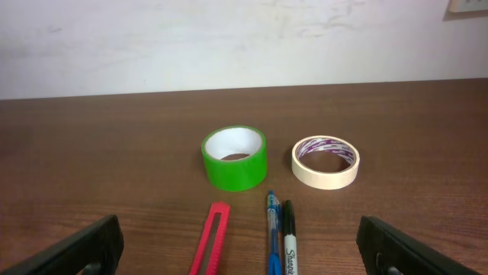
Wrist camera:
In a copy of this image mirrored top-to-bottom, is the white tape roll seen at x=322, y=180 to the left or right of the green-edged tape roll seen at x=236, y=175?

Right

Which way should the gripper drift, right or left, to bump into the white tape roll seen at x=322, y=180?

Right

